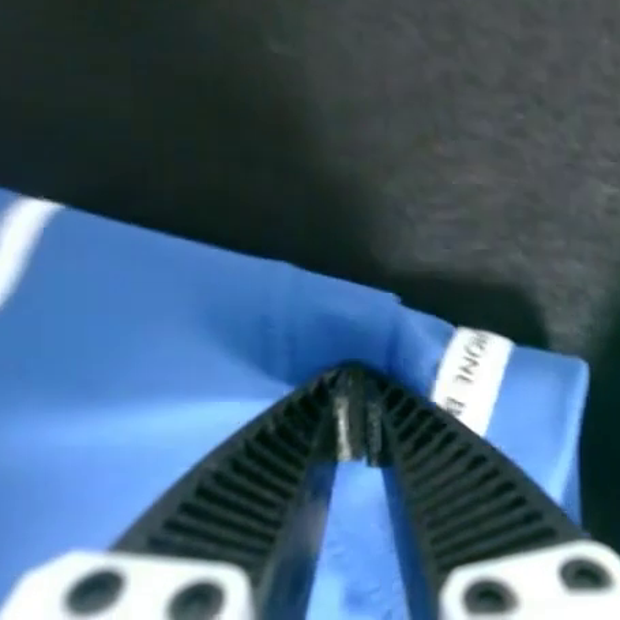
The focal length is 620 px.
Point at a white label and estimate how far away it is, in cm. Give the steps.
Location: (468, 376)
Opposite edges: (437, 368), (498, 388)
Size in pixels = √((498 − 437)² + (388 − 368)²) = 64 px
Actual size ≈ 1.3 cm
Distance = focal length × actual size / size in pixels = 620 × 1.3 / 64 = 12.6 cm
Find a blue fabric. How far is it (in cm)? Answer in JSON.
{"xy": [135, 361], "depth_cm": 12.9}
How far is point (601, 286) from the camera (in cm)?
13.9
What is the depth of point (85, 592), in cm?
7.3
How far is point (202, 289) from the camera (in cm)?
12.8
